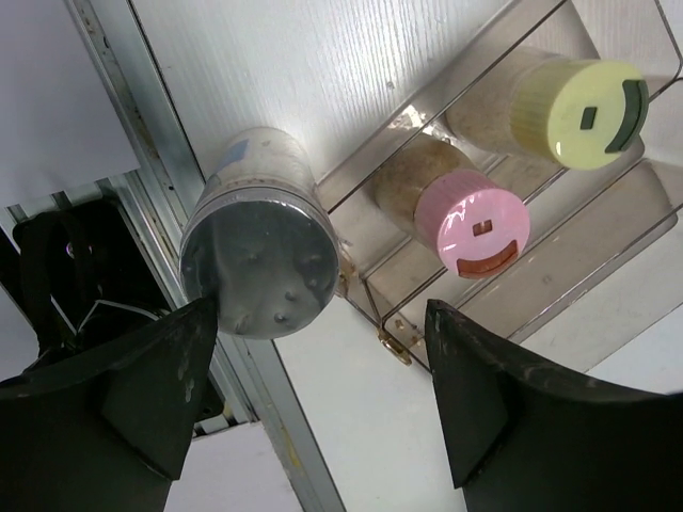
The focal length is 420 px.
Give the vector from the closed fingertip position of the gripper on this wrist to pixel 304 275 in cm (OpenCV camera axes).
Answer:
(-0.5, -1.1, 0.2)

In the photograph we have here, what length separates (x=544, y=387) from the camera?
0.07m

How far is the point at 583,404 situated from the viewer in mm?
54

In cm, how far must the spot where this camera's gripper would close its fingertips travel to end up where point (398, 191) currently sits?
12.1

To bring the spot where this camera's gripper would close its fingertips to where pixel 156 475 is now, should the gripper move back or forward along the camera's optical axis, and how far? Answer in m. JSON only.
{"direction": "back", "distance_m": 0.047}

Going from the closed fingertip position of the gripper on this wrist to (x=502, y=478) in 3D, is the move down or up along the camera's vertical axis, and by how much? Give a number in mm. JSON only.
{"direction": "down", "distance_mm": 25}

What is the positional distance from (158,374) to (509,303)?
0.32 m

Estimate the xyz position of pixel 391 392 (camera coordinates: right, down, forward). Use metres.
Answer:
(0.052, 0.120, 0.380)

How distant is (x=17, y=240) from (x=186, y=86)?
15.0cm

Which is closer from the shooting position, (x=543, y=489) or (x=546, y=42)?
(x=543, y=489)

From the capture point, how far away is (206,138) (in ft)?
0.87

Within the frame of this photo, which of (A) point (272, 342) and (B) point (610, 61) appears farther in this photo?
(A) point (272, 342)

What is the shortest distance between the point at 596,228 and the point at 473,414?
0.31m

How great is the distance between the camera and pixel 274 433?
1.266ft

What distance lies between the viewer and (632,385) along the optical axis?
0.42m

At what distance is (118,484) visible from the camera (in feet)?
0.28

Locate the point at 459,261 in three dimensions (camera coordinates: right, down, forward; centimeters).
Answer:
(6.0, 0.1, 20.1)

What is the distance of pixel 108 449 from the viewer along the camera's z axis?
8.1cm

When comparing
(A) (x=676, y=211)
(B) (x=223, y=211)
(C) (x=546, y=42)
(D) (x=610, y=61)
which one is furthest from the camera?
(A) (x=676, y=211)

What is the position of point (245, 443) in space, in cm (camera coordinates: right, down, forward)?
(-7.9, 16.6, 37.7)

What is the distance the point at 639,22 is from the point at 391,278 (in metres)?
0.24

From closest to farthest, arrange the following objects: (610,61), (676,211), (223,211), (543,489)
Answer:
(543,489) → (223,211) → (610,61) → (676,211)

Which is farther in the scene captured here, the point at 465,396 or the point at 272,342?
the point at 272,342

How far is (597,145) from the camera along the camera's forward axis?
18.6 cm

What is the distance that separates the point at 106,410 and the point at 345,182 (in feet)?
0.76

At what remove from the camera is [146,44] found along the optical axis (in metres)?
0.24

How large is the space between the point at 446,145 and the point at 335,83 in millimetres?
80
